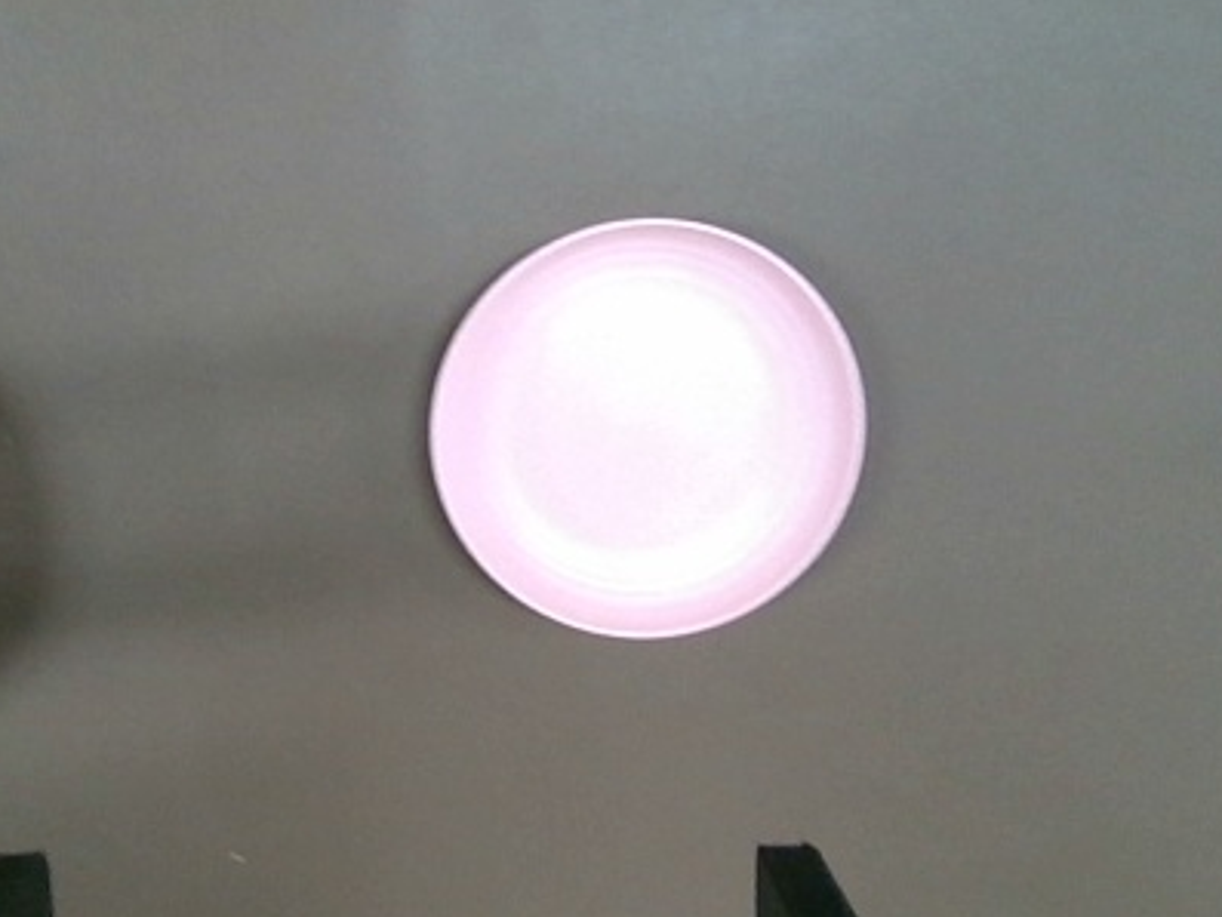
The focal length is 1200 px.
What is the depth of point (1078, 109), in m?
0.53
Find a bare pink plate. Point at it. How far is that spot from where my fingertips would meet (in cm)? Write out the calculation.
Where the fingertips would meet: pixel (406, 869), depth ≈ 16.4 cm
Bare pink plate: pixel (651, 401), depth ≈ 56.0 cm
Forward = object depth − fingertip depth = 56.0 − 16.4 = 39.6 cm
Right of the fingertips ≈ 8.9 cm
Down from the fingertips ≈ -7.6 cm
Straight-line distance = √(forward² + right² + down²) = √(39.6² + 8.9² + (-7.6)²) = 41.3 cm
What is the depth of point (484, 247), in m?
0.55
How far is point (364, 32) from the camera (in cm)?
53.0
